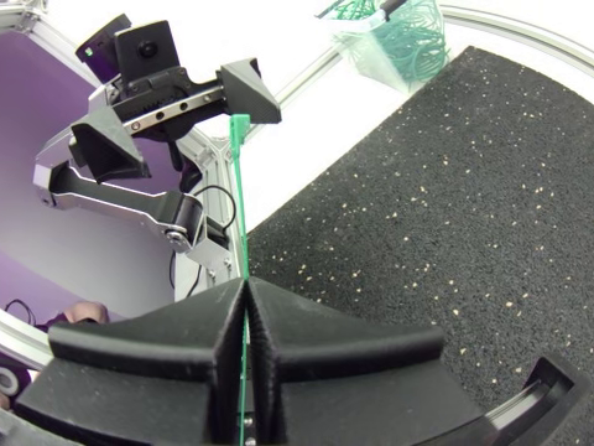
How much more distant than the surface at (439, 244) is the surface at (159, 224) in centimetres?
The distance from the camera to the surface at (159, 224) exceeds that to the surface at (439, 244) by 12cm.
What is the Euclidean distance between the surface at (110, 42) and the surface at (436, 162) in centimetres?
The vector from the surface at (110, 42) to the surface at (436, 162) has a length of 40cm.
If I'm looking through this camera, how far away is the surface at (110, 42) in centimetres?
In this image, the depth of the surface at (110, 42) is roughly 17cm.
